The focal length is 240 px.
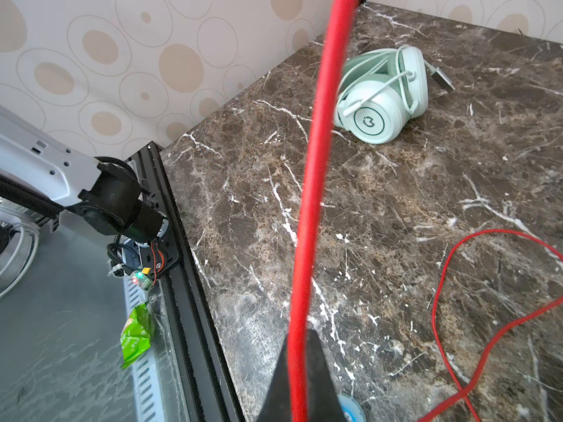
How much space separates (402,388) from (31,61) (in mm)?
801

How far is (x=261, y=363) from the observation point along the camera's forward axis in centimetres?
30.4

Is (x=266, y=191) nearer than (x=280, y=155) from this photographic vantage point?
Yes

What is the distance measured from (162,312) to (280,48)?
0.696 metres

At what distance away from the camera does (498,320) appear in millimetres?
230

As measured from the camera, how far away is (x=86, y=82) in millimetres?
556

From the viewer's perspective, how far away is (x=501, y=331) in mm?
225

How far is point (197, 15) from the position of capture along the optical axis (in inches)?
22.39

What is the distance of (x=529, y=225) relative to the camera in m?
0.257

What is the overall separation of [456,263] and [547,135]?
0.738 ft

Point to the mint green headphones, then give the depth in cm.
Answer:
[380, 98], 32.0 cm

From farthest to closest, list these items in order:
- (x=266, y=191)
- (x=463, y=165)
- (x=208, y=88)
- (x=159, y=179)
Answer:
(x=208, y=88) → (x=159, y=179) → (x=266, y=191) → (x=463, y=165)

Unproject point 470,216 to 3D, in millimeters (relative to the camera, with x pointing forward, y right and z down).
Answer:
(286, 245, 6)

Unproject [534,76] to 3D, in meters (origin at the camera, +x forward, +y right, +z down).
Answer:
(0.345, 0.409, -0.204)

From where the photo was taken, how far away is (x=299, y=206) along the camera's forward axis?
39.8 centimetres

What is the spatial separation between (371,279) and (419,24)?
0.570 m

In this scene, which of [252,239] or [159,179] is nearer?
[252,239]

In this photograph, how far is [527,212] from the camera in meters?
0.264
